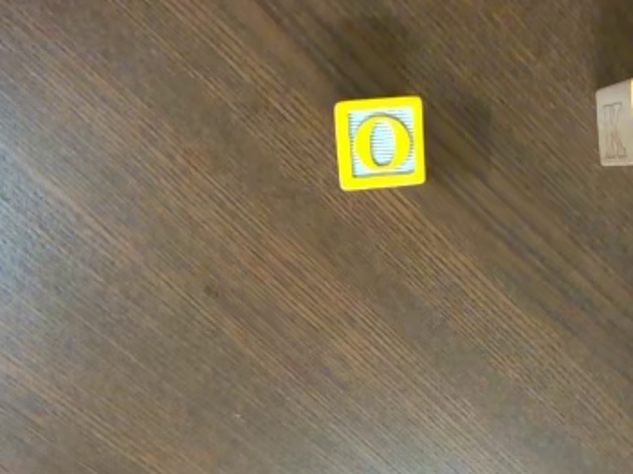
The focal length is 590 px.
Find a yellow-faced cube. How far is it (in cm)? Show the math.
Position in the image: (381, 130)
Endpoints: (377, 100), (383, 186)
Span in pixels = sqrt((383 - 377)**2 + (186 - 100)**2) = 86 px
Real span ~ 3.0 cm
Distance from the camera = focal length * real span / span in pixels = 590 * 3.0 / 86 = 20.6 cm
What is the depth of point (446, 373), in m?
0.26
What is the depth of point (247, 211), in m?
0.24
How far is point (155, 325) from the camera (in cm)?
25.2
